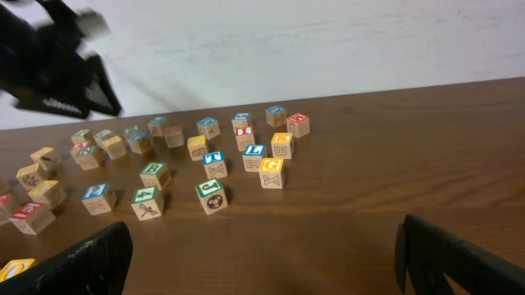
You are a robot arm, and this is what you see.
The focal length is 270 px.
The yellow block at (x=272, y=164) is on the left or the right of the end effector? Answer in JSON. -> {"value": "right"}
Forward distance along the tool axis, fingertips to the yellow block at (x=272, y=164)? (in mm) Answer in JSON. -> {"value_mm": 242}
